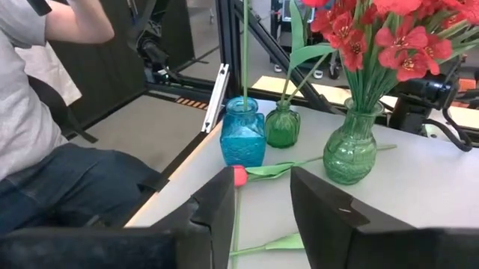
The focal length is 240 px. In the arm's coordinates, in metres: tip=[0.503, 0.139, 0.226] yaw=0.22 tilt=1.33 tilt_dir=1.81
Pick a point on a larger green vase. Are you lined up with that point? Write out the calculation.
Larger green vase: pixel (352, 152)
Going straight down, the gripper lands: below the picture
Offset right in the picture ≈ 0.137 m
Offset up in the picture ≈ 0.187 m
Picture right, in the arm's axes = (cos(yaw), sin(yaw)) = (cos(0.22), sin(0.22)) = (0.976, 0.218)
Picture up, in the arm's axes = (-sin(yaw), cos(yaw)) = (-0.218, 0.976)
Move = offset right × picture right + offset up × picture up = 0.137 × (0.976, 0.218) + 0.187 × (-0.218, 0.976) = (0.093, 0.212) m
Target = tip + move = (0.503, 0.139) + (0.093, 0.212) = (0.596, 0.351) m
Distance to move = √(0.093² + 0.212²) = 0.232 m
Lined up (within 0.02 m)? 0.232 ≥ 0.02, so no
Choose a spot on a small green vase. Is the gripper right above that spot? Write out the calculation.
Small green vase: pixel (284, 124)
Going straight down, the gripper lands: below the picture
Offset right in the picture ≈ 0.058 m
Offset up in the picture ≈ 0.291 m
Picture right, in the arm's axes = (cos(yaw), sin(yaw)) = (cos(0.22), sin(0.22)) = (0.976, 0.218)
Picture up, in the arm's axes = (-sin(yaw), cos(yaw)) = (-0.218, 0.976)
Move = offset right × picture right + offset up × picture up = 0.058 × (0.976, 0.218) + 0.291 × (-0.218, 0.976) = (-0.007, 0.297) m
Target = tip + move = (0.503, 0.139) + (-0.007, 0.297) = (0.496, 0.436) m
Distance to move = √((-0.007)² + 0.297²) = 0.297 m
Lined up (within 0.02 m)? 0.297 ≥ 0.02, so no
